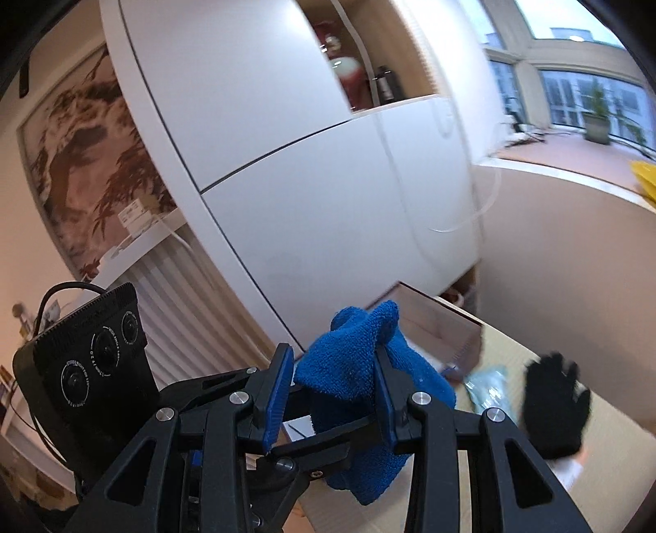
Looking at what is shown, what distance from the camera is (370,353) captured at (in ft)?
0.379

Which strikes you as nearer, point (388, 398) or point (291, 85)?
point (388, 398)

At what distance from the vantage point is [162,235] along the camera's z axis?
37.8cm

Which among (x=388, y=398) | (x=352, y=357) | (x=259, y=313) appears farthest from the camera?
(x=259, y=313)

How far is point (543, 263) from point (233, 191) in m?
0.717

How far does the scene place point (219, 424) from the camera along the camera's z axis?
66 millimetres

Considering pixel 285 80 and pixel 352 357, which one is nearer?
pixel 352 357

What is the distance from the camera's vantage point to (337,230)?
1.537ft

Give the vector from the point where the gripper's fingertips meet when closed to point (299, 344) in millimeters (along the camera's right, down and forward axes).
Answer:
(-68, 87, 403)

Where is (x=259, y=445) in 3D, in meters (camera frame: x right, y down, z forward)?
(-0.021, 0.048, 0.064)

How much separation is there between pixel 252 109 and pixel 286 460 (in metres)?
0.437

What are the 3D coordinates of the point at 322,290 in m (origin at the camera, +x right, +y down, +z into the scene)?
(-0.016, 0.007, 0.505)

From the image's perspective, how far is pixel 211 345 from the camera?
0.577 meters

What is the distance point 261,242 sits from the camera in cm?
41.7

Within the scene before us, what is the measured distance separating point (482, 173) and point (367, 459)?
67.9 centimetres

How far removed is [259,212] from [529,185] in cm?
58.4

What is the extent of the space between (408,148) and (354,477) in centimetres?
55.1

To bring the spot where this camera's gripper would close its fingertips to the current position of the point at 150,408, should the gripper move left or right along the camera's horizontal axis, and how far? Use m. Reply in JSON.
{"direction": "left", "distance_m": 0.090}

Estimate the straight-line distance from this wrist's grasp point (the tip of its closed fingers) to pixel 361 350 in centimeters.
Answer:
1.9

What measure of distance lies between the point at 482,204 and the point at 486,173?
97 mm

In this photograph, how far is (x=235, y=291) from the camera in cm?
42.0

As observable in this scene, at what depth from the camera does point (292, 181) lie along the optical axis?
1.305 ft

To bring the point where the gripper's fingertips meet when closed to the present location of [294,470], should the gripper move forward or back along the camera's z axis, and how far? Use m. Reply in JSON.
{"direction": "back", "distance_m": 0.049}

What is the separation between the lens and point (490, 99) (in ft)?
1.611

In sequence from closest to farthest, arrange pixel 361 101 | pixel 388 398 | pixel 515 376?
pixel 388 398, pixel 515 376, pixel 361 101

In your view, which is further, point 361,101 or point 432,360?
point 361,101

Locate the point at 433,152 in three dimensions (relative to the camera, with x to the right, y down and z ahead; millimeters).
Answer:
(237, -306, 490)
